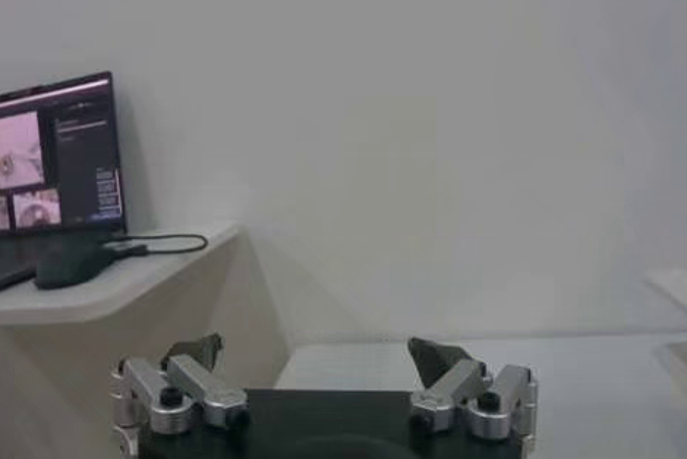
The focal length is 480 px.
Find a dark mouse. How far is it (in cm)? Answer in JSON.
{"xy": [72, 263], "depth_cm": 52.2}
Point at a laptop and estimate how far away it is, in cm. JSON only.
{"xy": [34, 151], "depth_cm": 80.5}
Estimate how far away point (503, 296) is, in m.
0.661
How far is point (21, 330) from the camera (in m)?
0.919
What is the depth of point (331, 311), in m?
0.736
